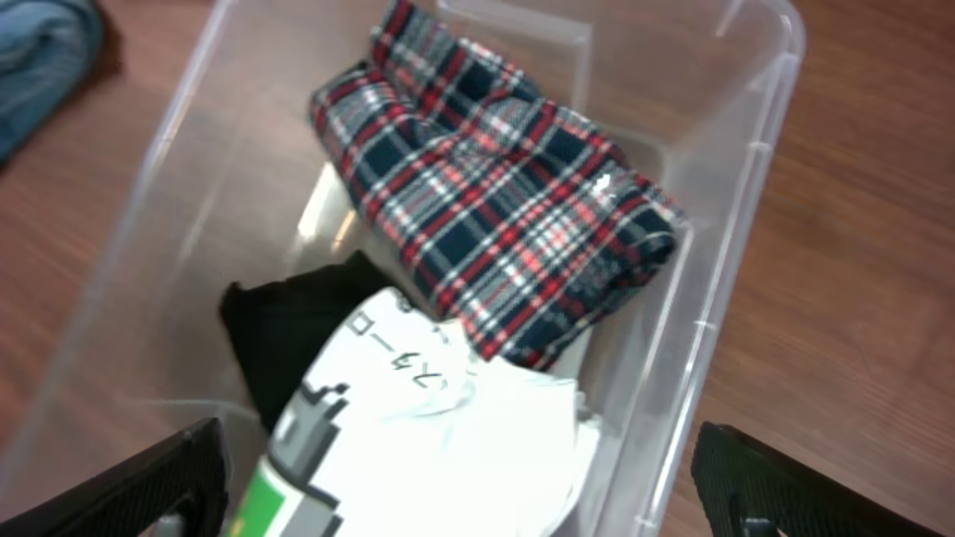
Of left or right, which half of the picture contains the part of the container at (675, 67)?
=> right
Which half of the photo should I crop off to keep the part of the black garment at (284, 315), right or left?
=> right
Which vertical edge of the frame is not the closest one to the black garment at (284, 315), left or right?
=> right
